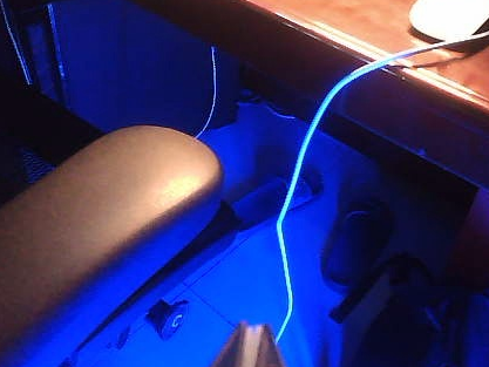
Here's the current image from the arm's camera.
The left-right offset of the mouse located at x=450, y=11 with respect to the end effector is 13.0 centimeters right.
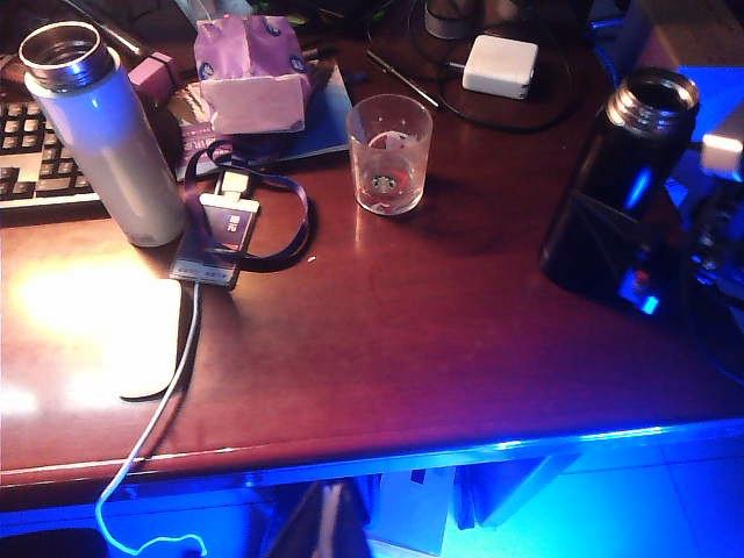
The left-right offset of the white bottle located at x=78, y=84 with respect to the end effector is 20.5 centimeters left.
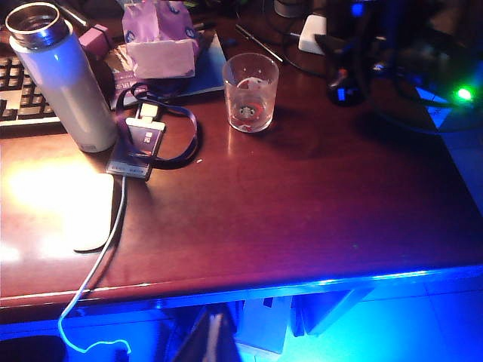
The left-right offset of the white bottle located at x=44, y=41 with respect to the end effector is 20.7 centimeters left.
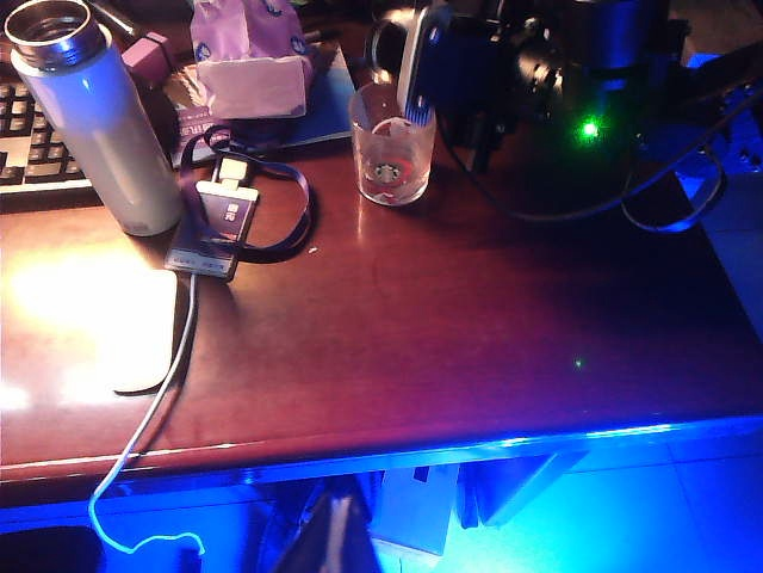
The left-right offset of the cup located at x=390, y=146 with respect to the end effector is 0.4 centimeters right.
